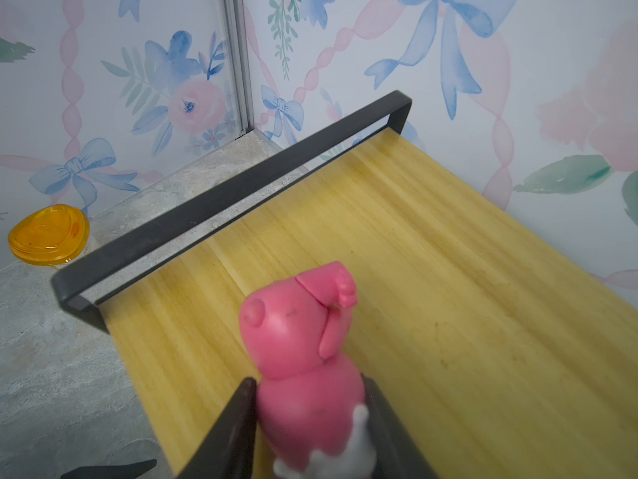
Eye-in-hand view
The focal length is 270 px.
is the point at column 253, row 307 nearer to camera compared to the point at column 39, row 87 yes
is the point at column 595, row 347 nearer to camera compared to the point at column 272, row 16 yes
is the point at column 309, row 88 nearer to camera compared to the point at column 412, row 191 no
dist the point at column 412, row 191 to the point at column 314, row 297 (mm)? approx. 108 mm
